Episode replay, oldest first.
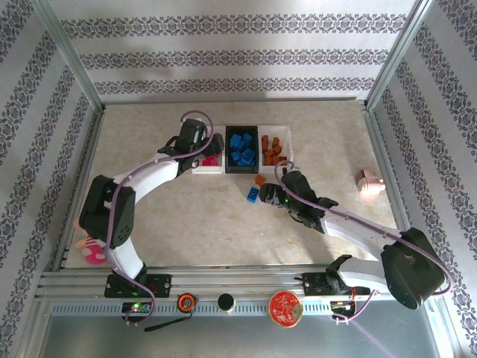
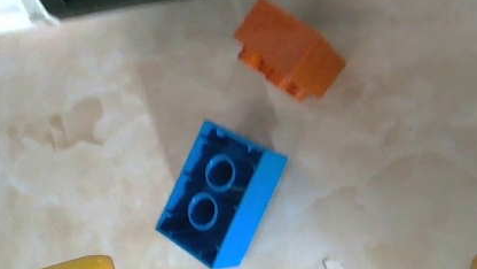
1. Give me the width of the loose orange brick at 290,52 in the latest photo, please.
2.5 centimeters
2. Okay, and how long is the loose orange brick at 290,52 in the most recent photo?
4.4 centimeters
